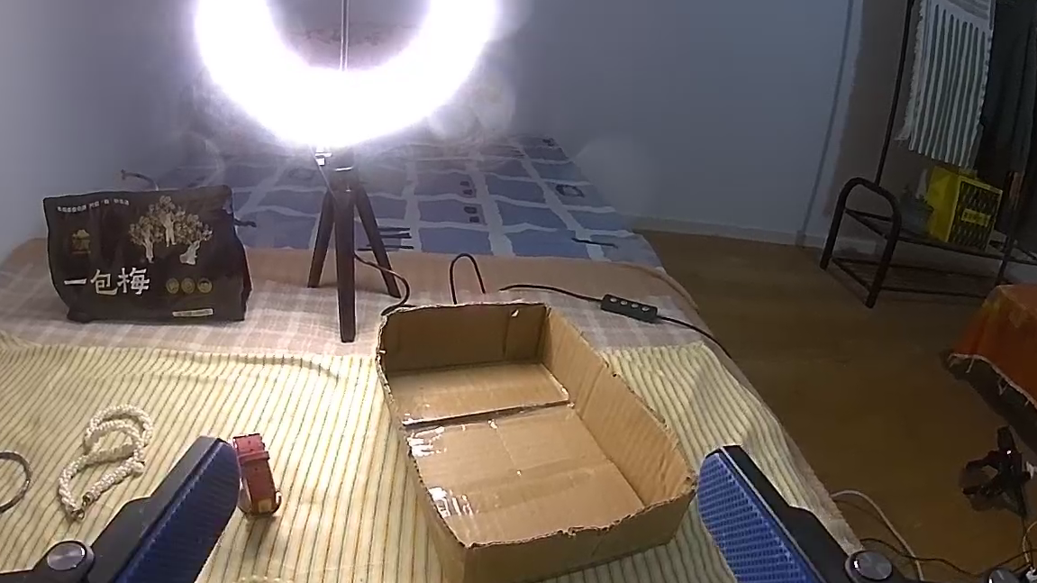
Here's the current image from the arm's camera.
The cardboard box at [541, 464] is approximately 181 millimeters in width.
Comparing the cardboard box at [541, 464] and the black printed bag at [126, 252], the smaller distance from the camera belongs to the cardboard box.
